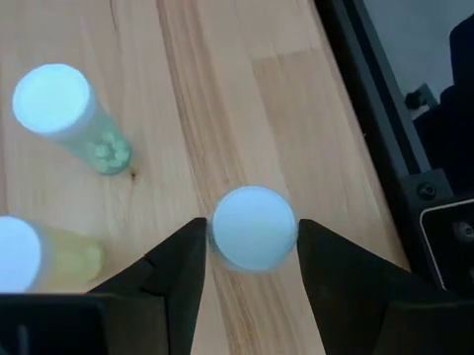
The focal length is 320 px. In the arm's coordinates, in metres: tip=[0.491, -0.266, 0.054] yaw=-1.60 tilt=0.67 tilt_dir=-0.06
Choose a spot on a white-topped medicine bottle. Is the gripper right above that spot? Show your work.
White-topped medicine bottle: pixel (59, 112)
Where the gripper would land: (253, 236)
Offset right in the image ≈ -0.067 m
Offset up in the image ≈ 0.040 m
Image right, in the arm's axes = (cos(yaw), sin(yaw)) = (cos(-1.60), sin(-1.60)) = (-0.029, -1.000)
Image up, in the arm's axes = (-sin(yaw), cos(yaw)) = (1.000, -0.029)
Move = offset right * image right + offset up * image up = -0.067 * (-0.029, -1.000) + 0.040 * (1.000, -0.029) = (0.042, 0.066) m
New position = tip + move = (0.491, -0.266) + (0.042, 0.066) = (0.533, -0.200) m
Distance to move = sqrt(0.042^2 + 0.066^2) = 0.078 m
Lined up (within 0.02 m)? 0.078 >= 0.02, so no
